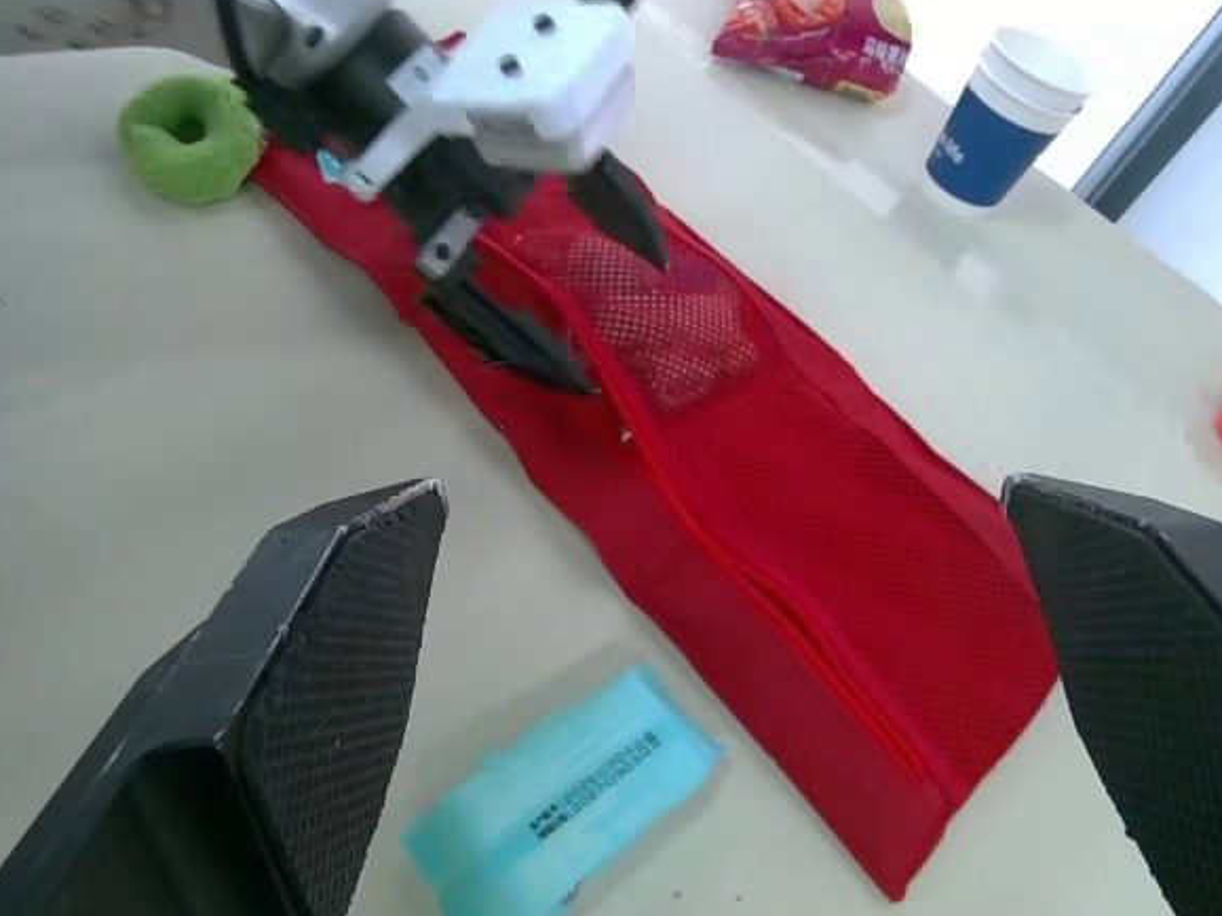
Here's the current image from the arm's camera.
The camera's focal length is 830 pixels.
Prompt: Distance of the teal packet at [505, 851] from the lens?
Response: Around 0.237 m.

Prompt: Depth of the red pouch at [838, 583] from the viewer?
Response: Roughly 0.330 m from the viewpoint.

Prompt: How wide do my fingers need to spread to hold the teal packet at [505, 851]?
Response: It measures about 0.045 m.

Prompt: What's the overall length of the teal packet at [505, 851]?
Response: Around 0.094 m long.

